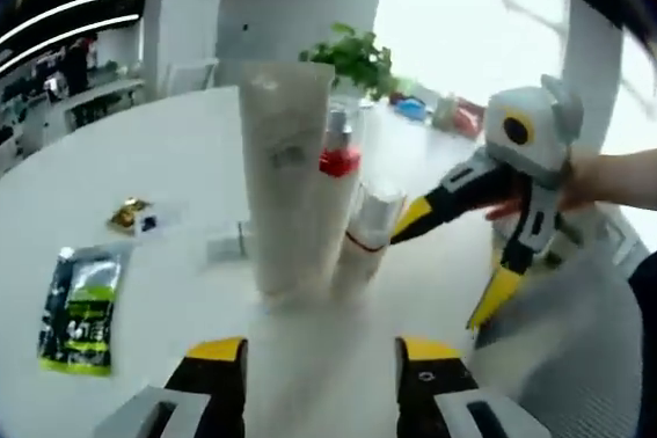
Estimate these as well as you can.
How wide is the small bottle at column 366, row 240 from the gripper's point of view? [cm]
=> About 3.1 cm
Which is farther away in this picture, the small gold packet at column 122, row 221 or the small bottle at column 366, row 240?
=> The small gold packet
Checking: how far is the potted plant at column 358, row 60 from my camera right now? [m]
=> About 0.711 m
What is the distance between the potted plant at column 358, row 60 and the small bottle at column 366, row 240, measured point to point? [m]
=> About 0.810 m
